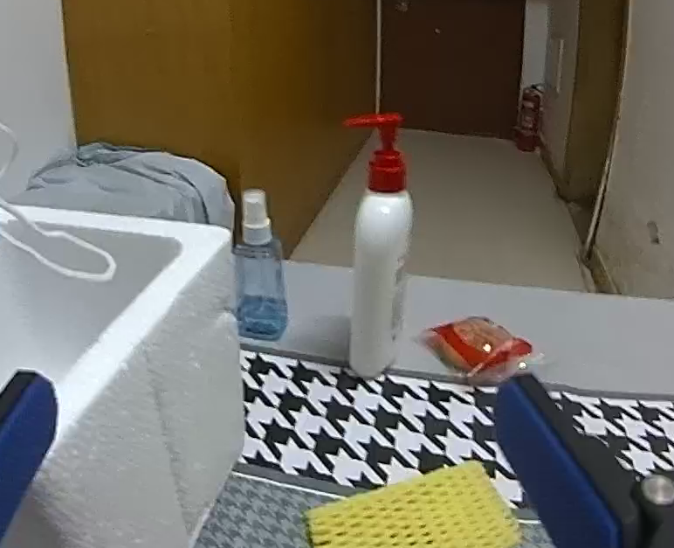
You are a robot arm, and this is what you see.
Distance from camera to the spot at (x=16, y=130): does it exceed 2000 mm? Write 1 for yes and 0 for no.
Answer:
0
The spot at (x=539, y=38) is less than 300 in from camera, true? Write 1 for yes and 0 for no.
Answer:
1
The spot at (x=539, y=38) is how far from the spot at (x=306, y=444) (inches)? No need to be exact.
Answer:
146
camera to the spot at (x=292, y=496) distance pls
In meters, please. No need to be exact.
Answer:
0.32
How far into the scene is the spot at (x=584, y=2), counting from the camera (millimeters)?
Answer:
2218
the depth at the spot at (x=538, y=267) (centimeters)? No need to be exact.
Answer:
211
